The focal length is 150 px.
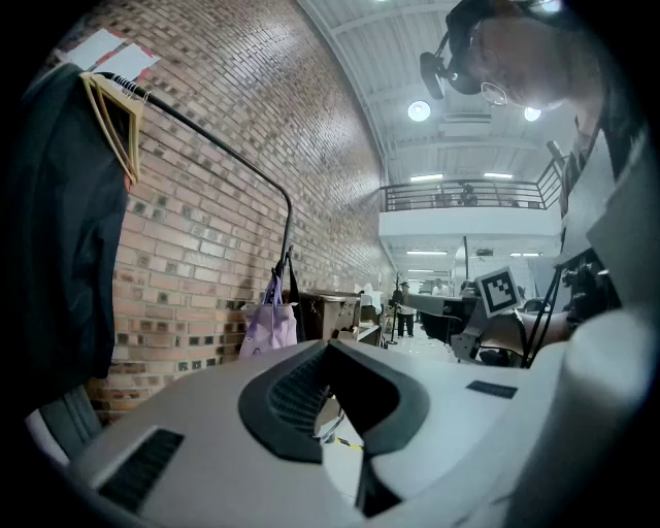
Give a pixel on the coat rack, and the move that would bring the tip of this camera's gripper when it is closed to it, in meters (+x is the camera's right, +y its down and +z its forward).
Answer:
[239,159], offset (-0.376, -0.470, 0.393)

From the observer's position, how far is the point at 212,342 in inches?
23.26

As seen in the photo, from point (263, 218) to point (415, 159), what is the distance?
6061 millimetres

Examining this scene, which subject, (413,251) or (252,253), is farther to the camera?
(413,251)

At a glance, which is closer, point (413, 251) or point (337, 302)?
point (337, 302)

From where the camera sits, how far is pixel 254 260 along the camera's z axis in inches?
32.36

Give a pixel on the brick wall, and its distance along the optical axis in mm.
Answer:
(205,238), 583 mm

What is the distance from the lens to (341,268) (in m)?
1.899

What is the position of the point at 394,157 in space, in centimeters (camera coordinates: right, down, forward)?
(223.1, -376.2, 468.9)

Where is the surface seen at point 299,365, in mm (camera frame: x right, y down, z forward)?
(-17, 56, 74)

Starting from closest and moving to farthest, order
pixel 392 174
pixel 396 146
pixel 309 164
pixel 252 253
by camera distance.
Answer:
pixel 252 253 < pixel 309 164 < pixel 396 146 < pixel 392 174

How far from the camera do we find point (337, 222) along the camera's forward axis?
5.783 feet

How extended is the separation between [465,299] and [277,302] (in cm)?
64.5

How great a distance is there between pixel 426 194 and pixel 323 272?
13.316 ft

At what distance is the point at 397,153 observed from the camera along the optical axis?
178.65 inches

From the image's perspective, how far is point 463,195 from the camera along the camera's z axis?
10.939 feet

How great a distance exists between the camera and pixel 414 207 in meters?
3.896

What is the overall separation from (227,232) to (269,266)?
32.8cm

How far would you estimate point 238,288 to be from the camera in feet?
2.416
